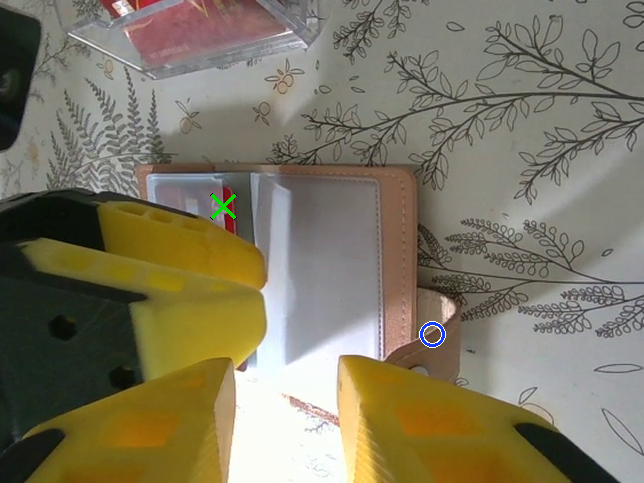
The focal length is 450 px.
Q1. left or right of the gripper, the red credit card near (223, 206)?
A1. left

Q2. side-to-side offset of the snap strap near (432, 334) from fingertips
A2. right: 4.1 cm

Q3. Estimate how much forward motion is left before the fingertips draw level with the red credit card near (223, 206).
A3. 10.8 cm

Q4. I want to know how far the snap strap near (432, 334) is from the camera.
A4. 12.2 cm

